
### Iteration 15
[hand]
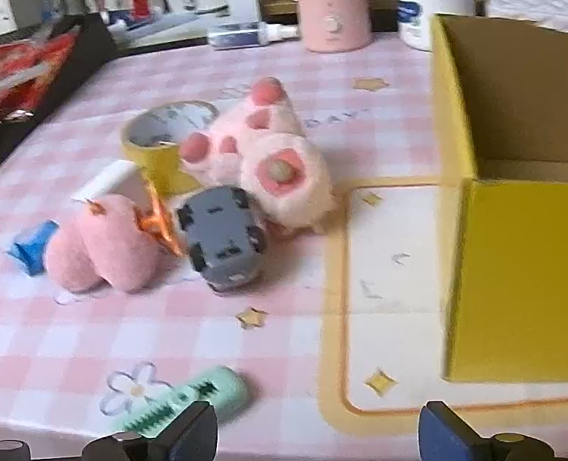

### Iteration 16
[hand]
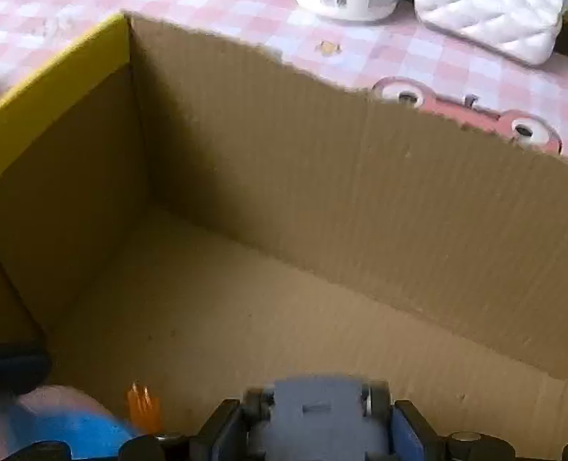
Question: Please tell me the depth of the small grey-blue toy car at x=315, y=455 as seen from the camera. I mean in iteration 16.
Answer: It's roughly 4.4 inches from the lens.

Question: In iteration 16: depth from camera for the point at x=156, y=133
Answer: 9.7 inches.


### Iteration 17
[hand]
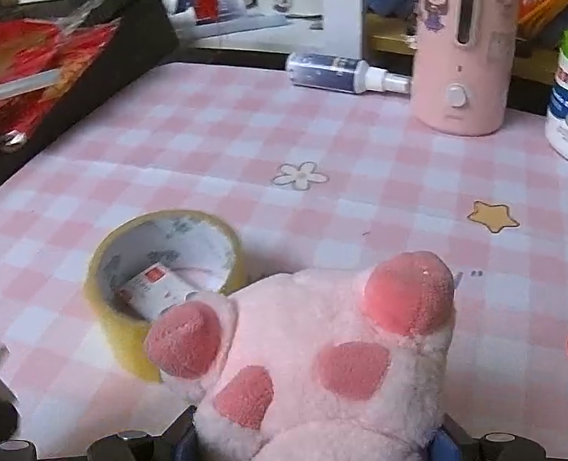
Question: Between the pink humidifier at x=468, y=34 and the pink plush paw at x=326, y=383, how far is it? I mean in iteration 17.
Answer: It comes to 14.0 inches.

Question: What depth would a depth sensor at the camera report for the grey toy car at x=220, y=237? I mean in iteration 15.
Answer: Estimated at 12.3 inches.

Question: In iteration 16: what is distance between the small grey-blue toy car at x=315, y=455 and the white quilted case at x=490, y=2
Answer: I'd say 16.0 inches.

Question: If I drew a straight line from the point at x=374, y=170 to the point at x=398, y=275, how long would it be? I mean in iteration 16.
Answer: It comes to 2.3 inches.

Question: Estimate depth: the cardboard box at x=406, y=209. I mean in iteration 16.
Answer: It's 8.3 inches away.

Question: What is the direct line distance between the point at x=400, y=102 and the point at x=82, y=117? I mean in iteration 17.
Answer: Straight line: 12.2 inches.

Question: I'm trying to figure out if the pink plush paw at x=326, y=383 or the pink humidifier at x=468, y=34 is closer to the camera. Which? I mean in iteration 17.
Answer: The pink plush paw sits closer.

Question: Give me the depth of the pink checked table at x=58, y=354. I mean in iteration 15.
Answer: Around 12.1 inches.

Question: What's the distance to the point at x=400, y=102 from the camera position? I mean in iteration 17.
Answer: 19.6 inches.

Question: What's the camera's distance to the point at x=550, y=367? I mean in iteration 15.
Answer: About 9.4 inches from the camera.

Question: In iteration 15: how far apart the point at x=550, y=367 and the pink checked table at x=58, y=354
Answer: 11.0 inches or so.

